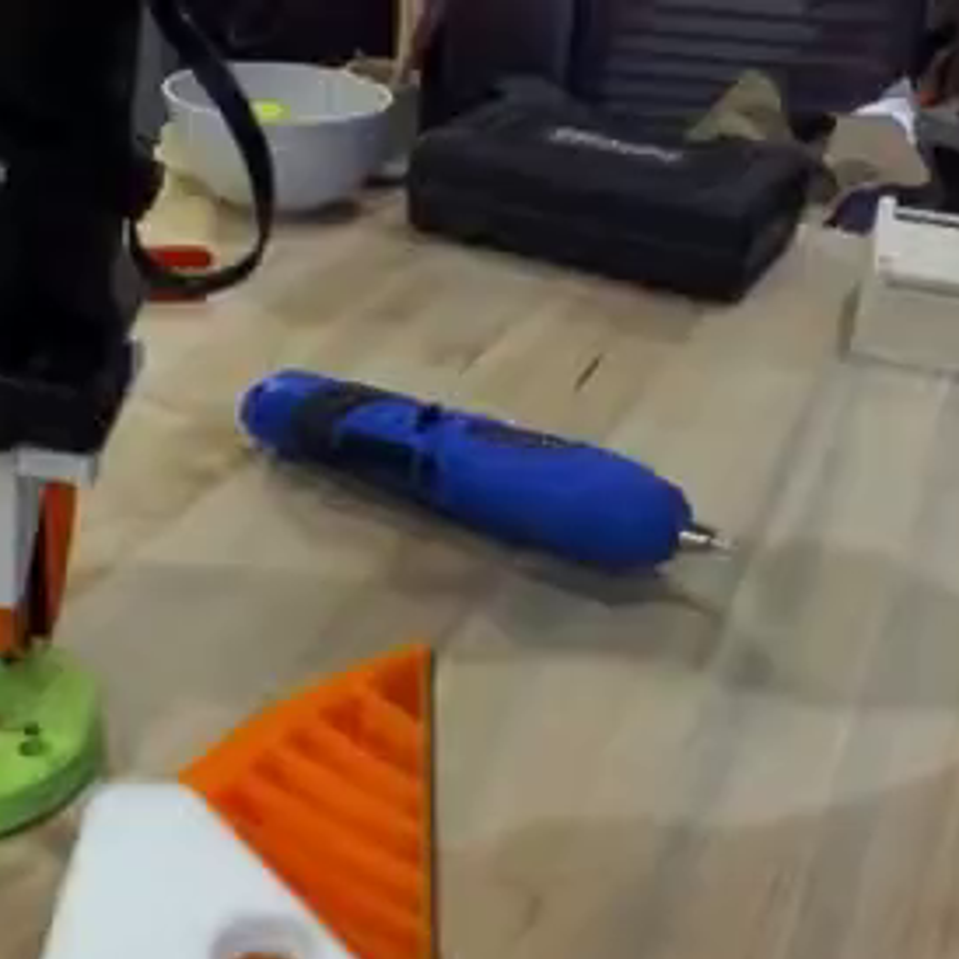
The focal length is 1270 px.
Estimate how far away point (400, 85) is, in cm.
89.8
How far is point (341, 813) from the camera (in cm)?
16.1
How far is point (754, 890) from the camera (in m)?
0.39
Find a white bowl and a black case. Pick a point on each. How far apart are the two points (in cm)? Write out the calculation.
White bowl: pixel (327, 138), depth ≈ 80.4 cm
Black case: pixel (544, 180), depth ≈ 78.7 cm
Gap across the image ≈ 13.9 cm
Depth gap = 80.4 - 78.7 = 1.7 cm
Total distance = √(gap across the image² + depth gap²) = √(13.9² + 1.7²) = 14.0 cm
